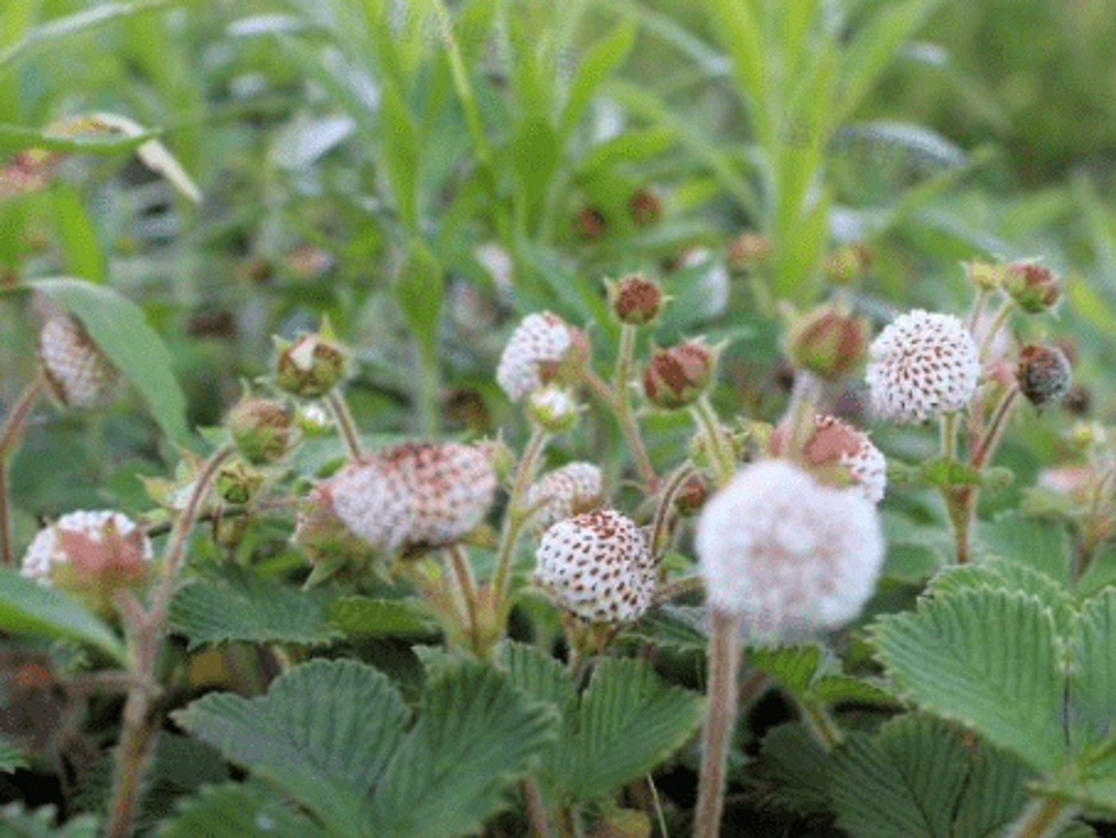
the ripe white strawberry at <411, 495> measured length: 0.6 inches.
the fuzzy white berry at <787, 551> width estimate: 0.5 inches.
